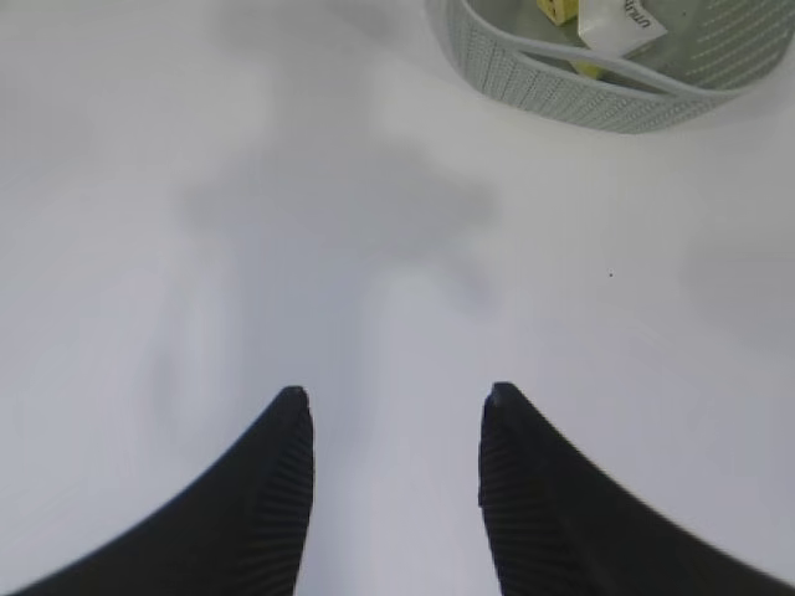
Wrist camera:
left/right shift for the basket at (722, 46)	right: 0.169 metres
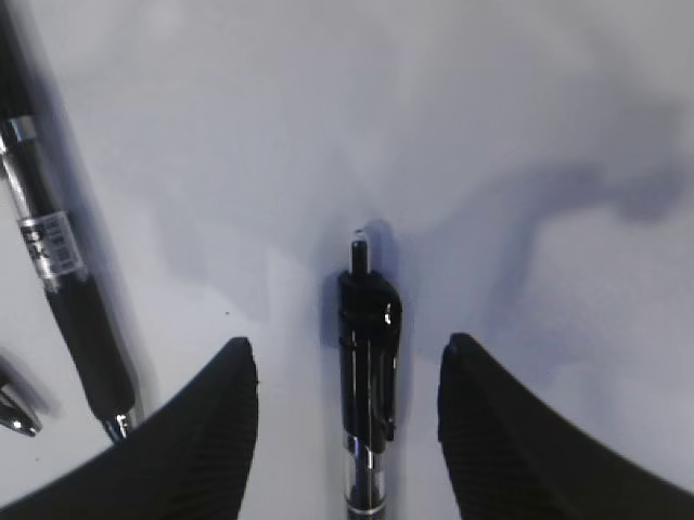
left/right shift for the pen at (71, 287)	left: 0.068 metres
